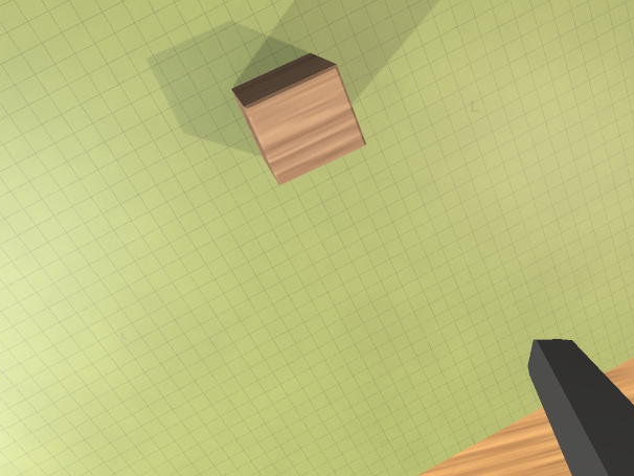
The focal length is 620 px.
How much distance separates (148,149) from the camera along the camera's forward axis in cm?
25.1

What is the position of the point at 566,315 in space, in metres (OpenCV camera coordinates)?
(0.134, 0.042, 0.335)

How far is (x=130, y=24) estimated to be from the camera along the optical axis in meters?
0.233

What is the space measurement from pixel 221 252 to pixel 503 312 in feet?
0.499

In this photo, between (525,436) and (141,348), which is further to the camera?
(525,436)

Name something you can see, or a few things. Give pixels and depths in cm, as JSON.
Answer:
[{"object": "block", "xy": [299, 116], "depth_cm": 21.6}]

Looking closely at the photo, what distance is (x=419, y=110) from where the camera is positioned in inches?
10.71

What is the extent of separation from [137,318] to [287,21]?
14.4cm

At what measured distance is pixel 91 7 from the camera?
22.7 cm

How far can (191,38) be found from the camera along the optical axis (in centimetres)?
23.9

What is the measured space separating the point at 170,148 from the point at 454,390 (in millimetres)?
199

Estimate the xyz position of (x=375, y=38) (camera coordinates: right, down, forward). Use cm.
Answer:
(2.4, -8.3, 25.6)

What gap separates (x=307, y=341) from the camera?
0.994 ft

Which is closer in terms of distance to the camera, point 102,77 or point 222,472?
point 102,77

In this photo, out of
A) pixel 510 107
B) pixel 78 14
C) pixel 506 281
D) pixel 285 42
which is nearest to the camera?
pixel 78 14

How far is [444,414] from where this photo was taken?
0.341m

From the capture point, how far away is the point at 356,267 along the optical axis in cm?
29.4

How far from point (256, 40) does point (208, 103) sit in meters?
0.032
